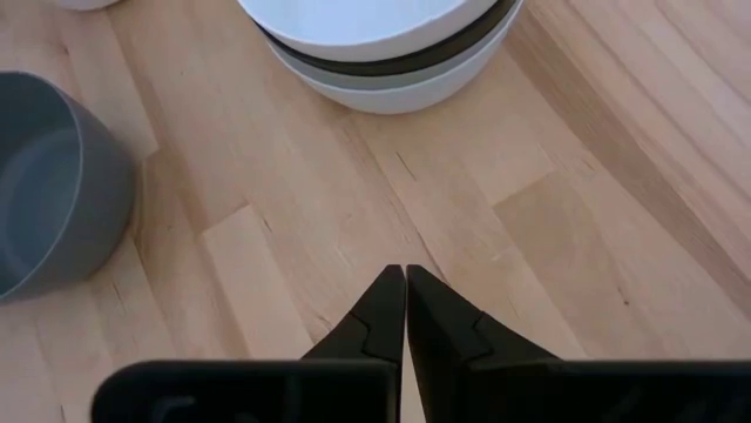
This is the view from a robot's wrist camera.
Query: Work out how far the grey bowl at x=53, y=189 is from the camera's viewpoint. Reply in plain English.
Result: I'd estimate 29.8 cm.
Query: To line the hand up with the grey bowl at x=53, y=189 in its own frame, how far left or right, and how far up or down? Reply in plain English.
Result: Go 26.4 cm left and 3.1 cm down.
